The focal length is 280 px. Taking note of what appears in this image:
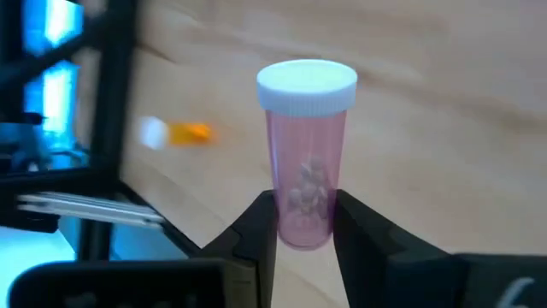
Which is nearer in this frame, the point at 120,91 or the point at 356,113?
the point at 356,113

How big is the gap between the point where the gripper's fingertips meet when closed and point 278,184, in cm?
2.3

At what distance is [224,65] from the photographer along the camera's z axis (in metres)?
0.266

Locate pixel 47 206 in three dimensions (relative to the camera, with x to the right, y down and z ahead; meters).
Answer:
(-0.271, 0.061, 0.321)

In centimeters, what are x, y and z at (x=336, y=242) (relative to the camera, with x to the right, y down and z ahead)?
(1.9, 2.9, 9.3)

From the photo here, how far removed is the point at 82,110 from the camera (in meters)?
0.429

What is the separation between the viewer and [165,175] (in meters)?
0.332

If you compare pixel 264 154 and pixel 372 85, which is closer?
pixel 372 85

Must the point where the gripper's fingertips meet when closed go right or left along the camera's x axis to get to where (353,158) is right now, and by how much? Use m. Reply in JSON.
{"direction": "right", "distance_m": 0.044}

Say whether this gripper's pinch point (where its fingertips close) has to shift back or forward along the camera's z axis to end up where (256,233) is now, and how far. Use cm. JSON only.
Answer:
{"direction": "back", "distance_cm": 3.9}

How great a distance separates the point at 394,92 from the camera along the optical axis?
183mm

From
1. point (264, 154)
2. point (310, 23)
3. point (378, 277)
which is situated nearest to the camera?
point (378, 277)

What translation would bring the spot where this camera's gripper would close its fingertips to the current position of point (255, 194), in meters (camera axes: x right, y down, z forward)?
(-0.032, 0.018, 0.147)

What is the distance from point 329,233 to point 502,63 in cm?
14.0

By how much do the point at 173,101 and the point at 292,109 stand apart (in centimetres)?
27.6

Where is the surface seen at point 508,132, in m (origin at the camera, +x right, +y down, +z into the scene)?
(0.127, -0.012, 0.151)

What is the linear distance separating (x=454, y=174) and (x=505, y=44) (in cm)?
7.6

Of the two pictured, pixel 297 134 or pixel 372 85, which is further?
pixel 372 85

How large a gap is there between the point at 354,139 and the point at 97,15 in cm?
32.0

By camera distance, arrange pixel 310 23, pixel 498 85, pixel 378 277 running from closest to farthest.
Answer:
pixel 378 277, pixel 498 85, pixel 310 23

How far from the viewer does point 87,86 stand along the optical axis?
418mm

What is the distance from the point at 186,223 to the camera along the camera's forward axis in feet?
1.034

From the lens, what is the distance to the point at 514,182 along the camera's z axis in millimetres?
151

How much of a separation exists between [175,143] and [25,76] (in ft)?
0.575

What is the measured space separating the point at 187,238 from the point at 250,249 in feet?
0.929

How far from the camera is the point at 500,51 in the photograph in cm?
15.0

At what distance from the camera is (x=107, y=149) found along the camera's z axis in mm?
379
